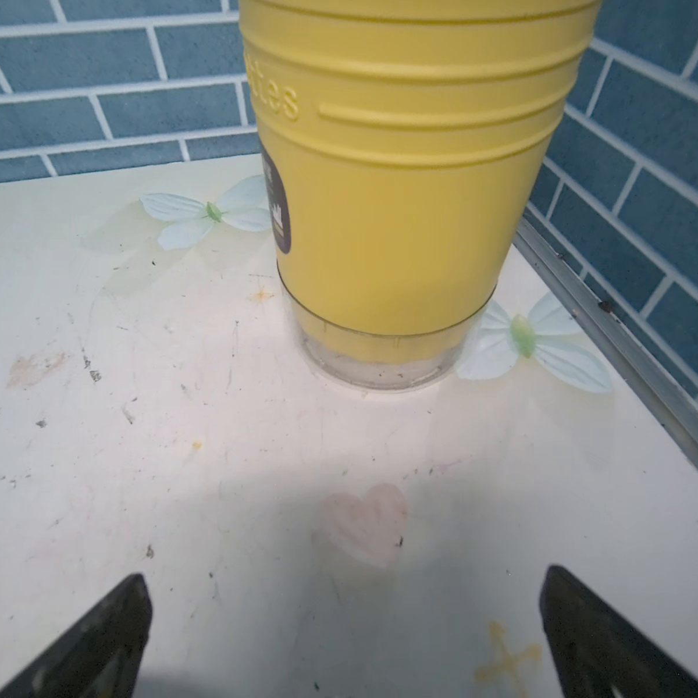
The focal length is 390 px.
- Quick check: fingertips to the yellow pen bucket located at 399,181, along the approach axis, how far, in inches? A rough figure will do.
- approx. 3 in
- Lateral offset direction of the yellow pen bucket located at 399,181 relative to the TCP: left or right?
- right
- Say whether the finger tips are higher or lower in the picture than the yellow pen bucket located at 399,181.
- lower
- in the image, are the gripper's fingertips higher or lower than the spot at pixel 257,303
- lower
